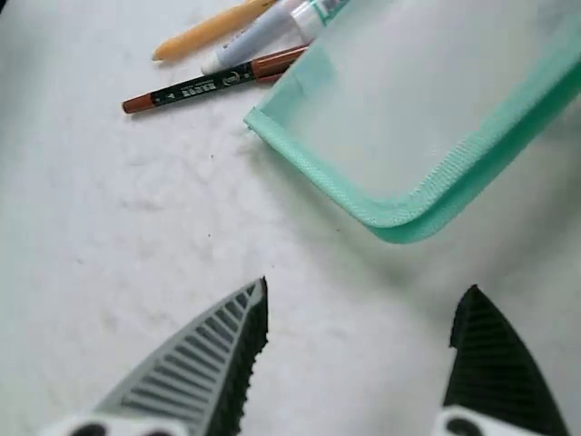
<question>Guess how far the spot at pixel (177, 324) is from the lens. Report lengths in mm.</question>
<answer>237 mm.</answer>
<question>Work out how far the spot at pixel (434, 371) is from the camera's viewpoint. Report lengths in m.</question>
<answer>0.181 m.</answer>
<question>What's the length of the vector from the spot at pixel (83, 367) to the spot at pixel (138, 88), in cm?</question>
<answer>19.5 cm.</answer>
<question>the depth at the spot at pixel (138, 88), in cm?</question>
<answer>30.4 cm.</answer>
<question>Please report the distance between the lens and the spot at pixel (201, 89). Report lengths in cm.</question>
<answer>26.6 cm.</answer>
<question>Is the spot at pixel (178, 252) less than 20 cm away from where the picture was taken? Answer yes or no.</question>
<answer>No.</answer>
